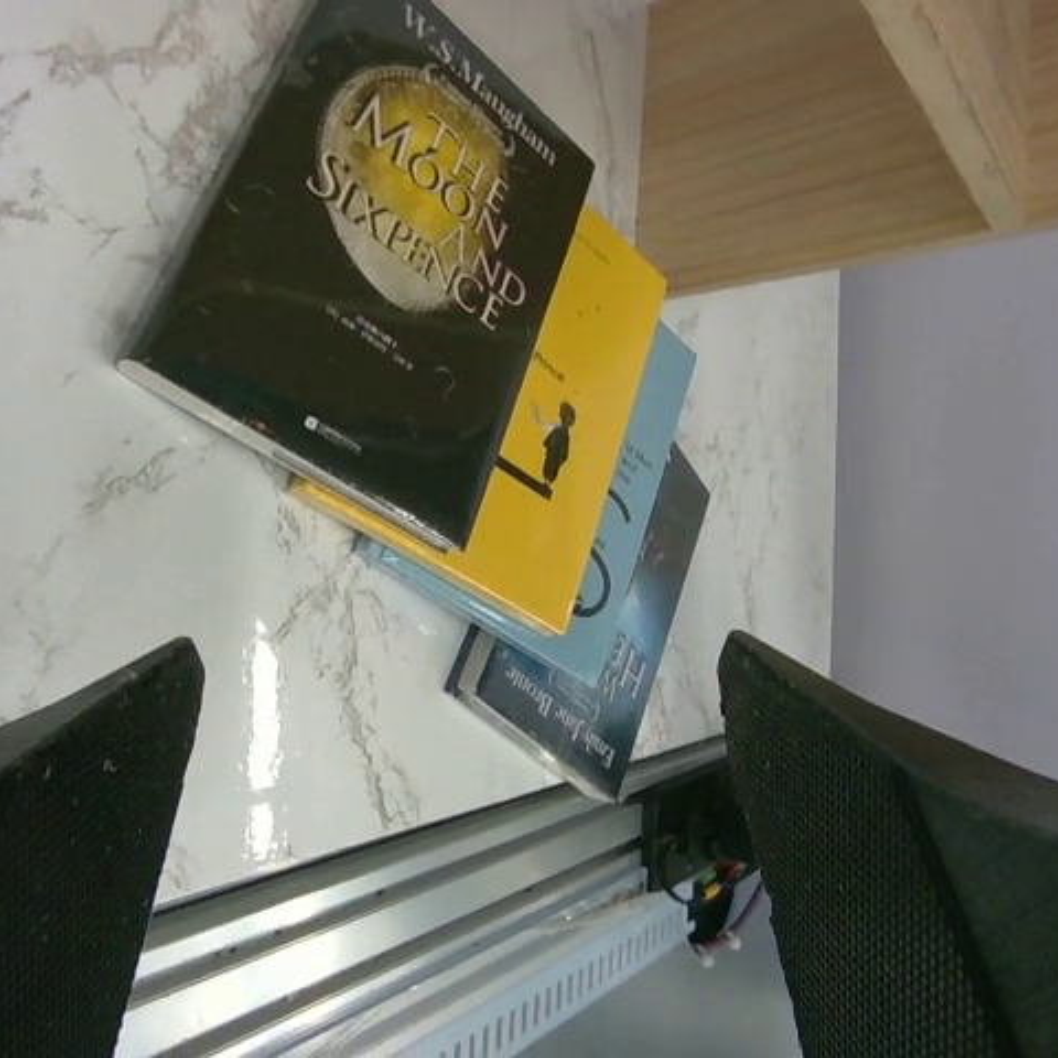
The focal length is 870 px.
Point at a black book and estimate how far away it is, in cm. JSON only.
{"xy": [347, 314], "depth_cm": 33.4}
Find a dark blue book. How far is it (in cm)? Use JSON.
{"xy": [576, 726], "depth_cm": 46.9}
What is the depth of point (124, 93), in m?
0.296
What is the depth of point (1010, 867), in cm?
6.6
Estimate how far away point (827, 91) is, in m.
0.466
